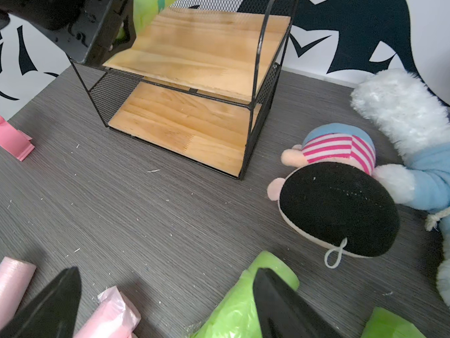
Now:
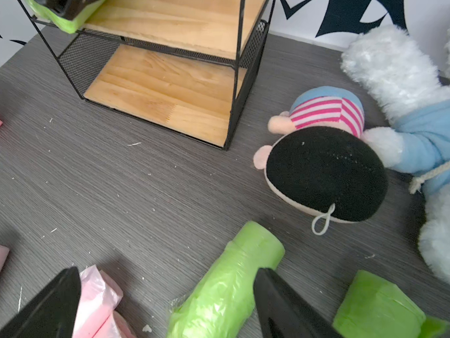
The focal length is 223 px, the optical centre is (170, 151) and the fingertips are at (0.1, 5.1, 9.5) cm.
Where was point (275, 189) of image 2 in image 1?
[288, 220]
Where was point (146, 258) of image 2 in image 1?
[163, 282]
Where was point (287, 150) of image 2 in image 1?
[299, 183]
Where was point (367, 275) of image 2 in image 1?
[384, 312]
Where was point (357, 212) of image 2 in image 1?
[369, 247]
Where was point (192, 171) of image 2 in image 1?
[208, 199]
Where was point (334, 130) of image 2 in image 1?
[344, 166]
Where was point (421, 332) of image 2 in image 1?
out of view
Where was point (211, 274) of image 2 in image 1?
[226, 301]
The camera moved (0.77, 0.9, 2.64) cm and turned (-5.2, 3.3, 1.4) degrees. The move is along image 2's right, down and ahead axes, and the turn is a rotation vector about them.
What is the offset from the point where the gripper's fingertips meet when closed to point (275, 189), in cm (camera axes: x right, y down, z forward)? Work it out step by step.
In image 1: (288, 220)
Lens distortion: small
Corrected for the turn = (288, 220) rotated by (5.2, -3.3, -1.4) degrees = (271, 194)
Shift in y = 194 − 189 = 5 px, too small to triangulate
Estimated depth ≈ 25.7 cm
Right of the camera ≈ 12.1 cm
Down from the camera ≈ 4.0 cm
Offset = (right, down, depth) − fingertips = (12.1, 4.0, 25.7) − (0.1, 5.1, 9.5) = (12.0, -1.1, 16.2) cm
Would closing now pinch that exact spot? no
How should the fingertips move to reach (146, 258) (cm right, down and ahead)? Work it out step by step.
In image 1: (163, 282)
Lens distortion: small
Corrected for the turn = (163, 282) rotated by (5.2, -3.3, -1.4) degrees = (154, 257)
Shift in x = 154 − 146 = 8 px, too small to triangulate
Estimated depth ≈ 29.6 cm
Right of the camera ≈ -3.1 cm
Down from the camera ≈ 13.2 cm
Offset = (right, down, depth) − fingertips = (-3.1, 13.2, 29.6) − (0.1, 5.1, 9.5) = (-3.2, 8.1, 20.1) cm
Would closing now pinch that exact spot? no
